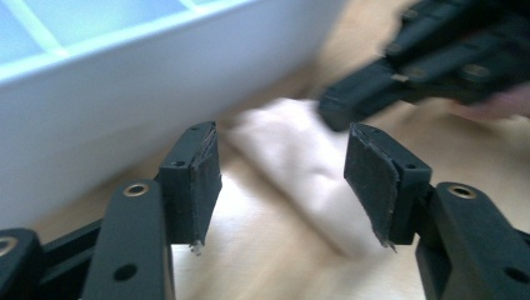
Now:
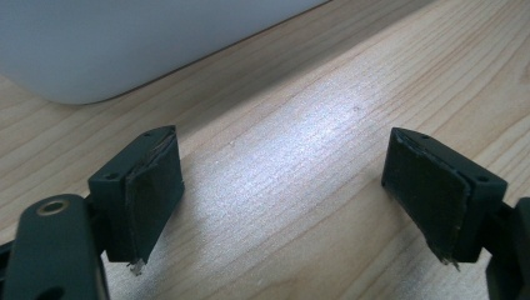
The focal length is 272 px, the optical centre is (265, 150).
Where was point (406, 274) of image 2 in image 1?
out of view
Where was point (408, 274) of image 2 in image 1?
out of view
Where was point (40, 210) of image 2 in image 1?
on the gripper
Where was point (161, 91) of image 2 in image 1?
out of view
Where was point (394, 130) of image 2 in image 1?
on the gripper
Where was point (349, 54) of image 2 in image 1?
hidden
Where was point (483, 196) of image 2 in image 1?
on the gripper
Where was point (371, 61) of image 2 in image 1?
hidden
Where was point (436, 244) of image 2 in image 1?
on the gripper
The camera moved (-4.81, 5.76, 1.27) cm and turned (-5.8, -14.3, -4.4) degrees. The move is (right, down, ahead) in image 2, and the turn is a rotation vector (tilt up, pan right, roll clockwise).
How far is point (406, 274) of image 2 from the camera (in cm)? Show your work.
Match in image 1: out of view, so can't triangulate
Estimated depth ~ 9.3 cm
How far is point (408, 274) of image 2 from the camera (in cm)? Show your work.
Match in image 1: out of view, so can't triangulate
Estimated depth ~ 9.3 cm
